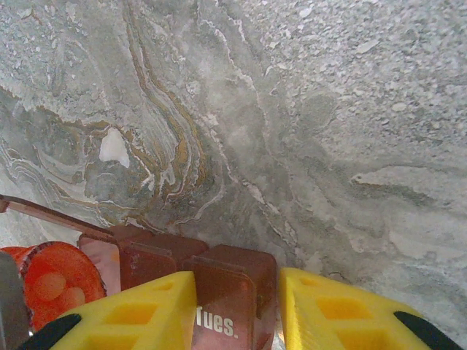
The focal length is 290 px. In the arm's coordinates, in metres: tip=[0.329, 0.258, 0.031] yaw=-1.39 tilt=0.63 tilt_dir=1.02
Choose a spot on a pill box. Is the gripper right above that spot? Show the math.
Pill box: pixel (228, 286)
Where the gripper would land: (237, 283)
Error right in the image ~ 0.000 m
Error up in the image ~ 0.001 m
Image right, in the arm's axes = (cos(yaw), sin(yaw)) = (cos(-1.39), sin(-1.39)) = (0.180, -0.984)
Image up, in the arm's axes = (-sin(yaw), cos(yaw)) = (0.984, 0.180)
Move = error right * image right + error up * image up = 0.000 * (0.180, -0.984) + 0.001 * (0.984, 0.180) = (0.001, 0.000) m
Target = tip + move = (0.329, 0.258) + (0.001, 0.000) = (0.330, 0.258) m
Distance to move = sqrt(0.001**2 + 0.000**2) = 0.001 m
Lined up (within 0.02 m)? 0.001 < 0.02, so yes
